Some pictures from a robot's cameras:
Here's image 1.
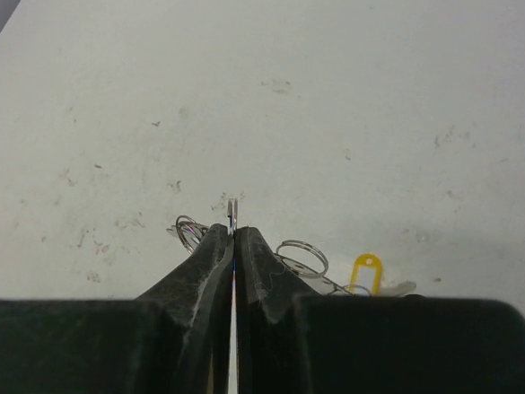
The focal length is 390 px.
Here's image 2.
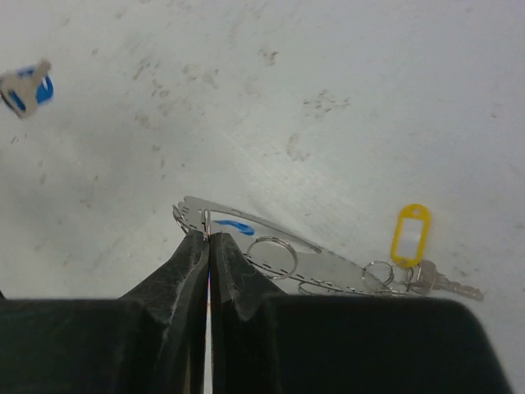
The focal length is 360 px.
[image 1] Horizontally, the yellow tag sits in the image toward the right.
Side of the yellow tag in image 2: right.
